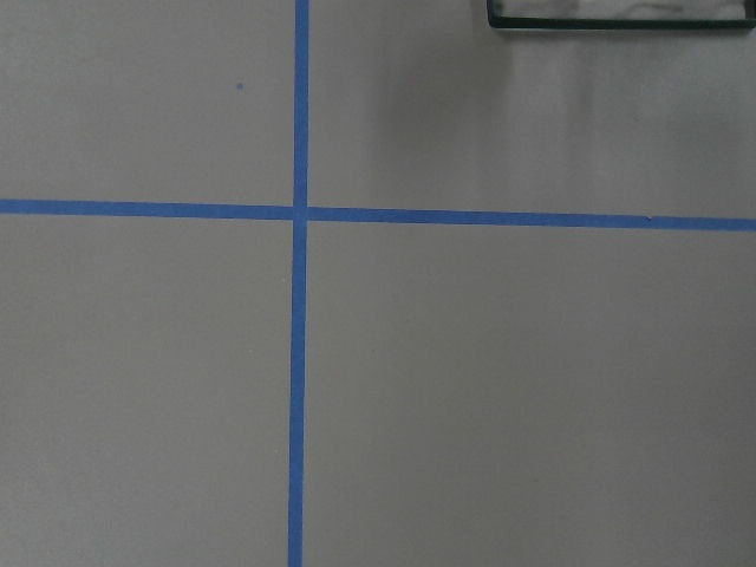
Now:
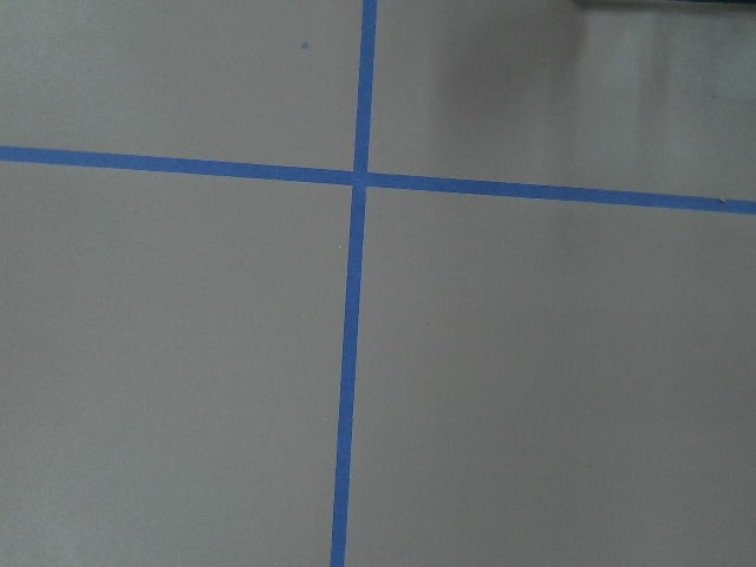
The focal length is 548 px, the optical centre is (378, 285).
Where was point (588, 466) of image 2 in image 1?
[535, 479]
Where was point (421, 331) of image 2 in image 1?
[367, 359]
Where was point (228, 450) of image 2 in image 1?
[181, 487]
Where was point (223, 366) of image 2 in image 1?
[173, 405]
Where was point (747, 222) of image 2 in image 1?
[673, 237]
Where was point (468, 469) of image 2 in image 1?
[419, 490]
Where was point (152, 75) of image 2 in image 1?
[89, 120]
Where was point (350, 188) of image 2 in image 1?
[290, 223]
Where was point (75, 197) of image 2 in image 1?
[15, 245]
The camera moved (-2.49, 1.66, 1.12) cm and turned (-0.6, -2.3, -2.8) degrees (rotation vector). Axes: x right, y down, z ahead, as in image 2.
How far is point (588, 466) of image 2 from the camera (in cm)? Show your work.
In image 1: (535, 479)
Lens distortion: small
Without the rotation = (535, 479) rotated by (0.6, 2.3, 2.8) degrees = (549, 483)
Disparity in x = 549 − 588 = -39 px
Pixels from centre = 549 − 378 = 171 px
Depth = (focal length × move right − pixels from centre × move ahead) / disparity = (548 × (-2.49) − 171 × 1.12) / (-39) = (-1364.52 − 191.52) / (-39) = -1556.04 / (-39) = 39.9 cm
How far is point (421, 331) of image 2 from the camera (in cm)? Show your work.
In image 1: (367, 359)
Lens distortion: small
Without the rotation = (367, 359) rotated by (0.6, 2.3, 2.8) degrees = (386, 353)
Disparity in x = 386 − 421 = -35 px
Pixels from centre = 386 − 378 = 8 px
Depth = (focal length × move right − pixels from centre × move ahead) / disparity = (548 × (-2.49) − 8 × 1.12) / (-35) = (-1364.52 − 8.96) / (-35) = -1373.48 / (-35) = 39.2 cm
